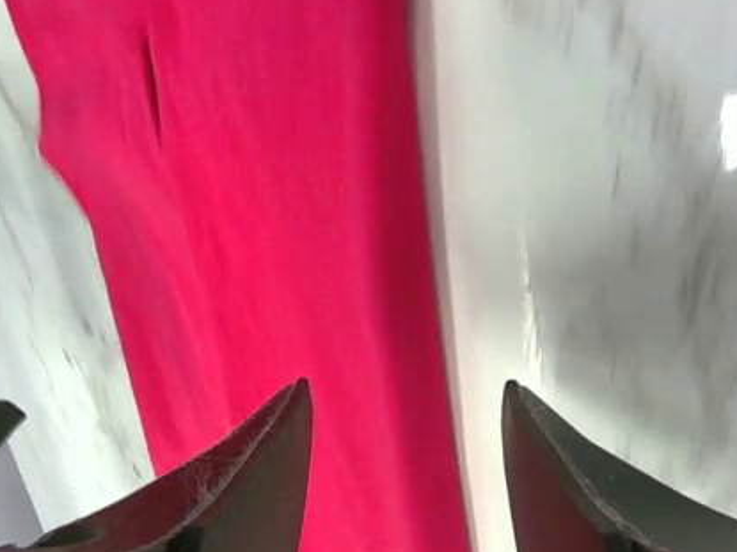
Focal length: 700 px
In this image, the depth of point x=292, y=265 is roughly 20.2 centimeters.
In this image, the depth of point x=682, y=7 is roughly 11.0 centimeters.
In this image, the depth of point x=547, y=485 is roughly 9.8 centimeters.
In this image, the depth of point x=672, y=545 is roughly 6.5 centimeters.
